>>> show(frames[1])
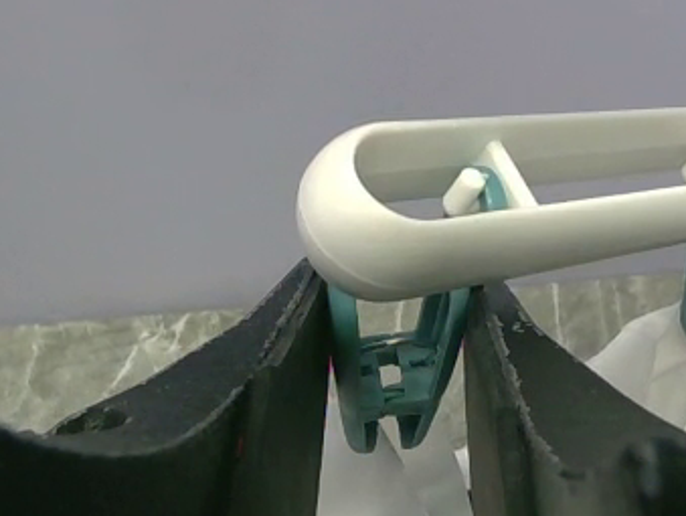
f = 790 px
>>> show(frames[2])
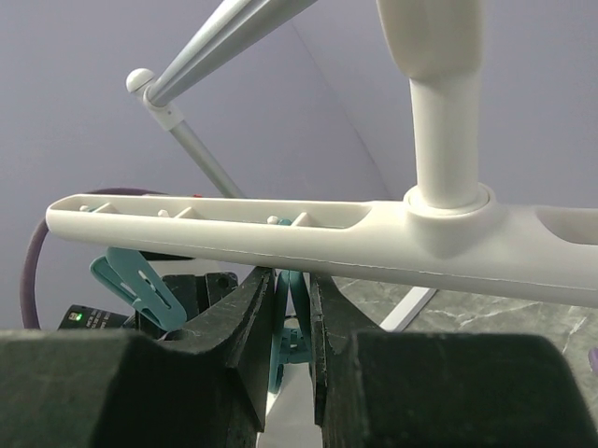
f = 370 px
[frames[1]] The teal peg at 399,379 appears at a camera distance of 14.0 cm.
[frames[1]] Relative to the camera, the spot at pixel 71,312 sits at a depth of 62.7 cm.
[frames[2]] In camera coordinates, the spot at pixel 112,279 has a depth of 18.2 cm.
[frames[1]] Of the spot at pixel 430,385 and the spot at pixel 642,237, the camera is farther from the spot at pixel 430,385.
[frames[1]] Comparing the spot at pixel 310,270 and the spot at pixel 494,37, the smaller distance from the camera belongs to the spot at pixel 310,270.
